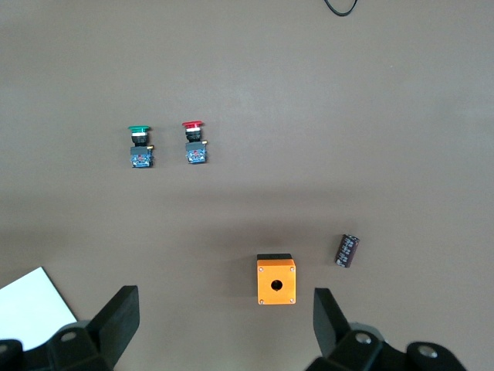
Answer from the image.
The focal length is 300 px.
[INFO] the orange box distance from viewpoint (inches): 22.1
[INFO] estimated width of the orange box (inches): 2.8
